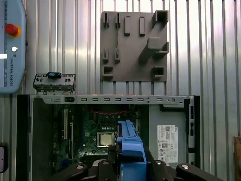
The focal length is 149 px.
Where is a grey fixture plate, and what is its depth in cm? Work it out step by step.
Position in the image: (131, 49)
Edges: (134, 12), (134, 81)
Size in the image = 81 − 12 = 69 px
True size ≈ 21.2 cm
Depth = focal length × true size ÷ size in the image = 149 × 21.2 ÷ 69 = 45.8 cm
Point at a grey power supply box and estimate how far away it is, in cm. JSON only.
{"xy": [167, 131], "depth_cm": 30.7}
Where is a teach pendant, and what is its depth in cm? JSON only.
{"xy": [11, 45], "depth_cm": 41.5}
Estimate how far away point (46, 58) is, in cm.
45.6
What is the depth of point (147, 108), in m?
0.318
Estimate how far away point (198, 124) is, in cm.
29.6
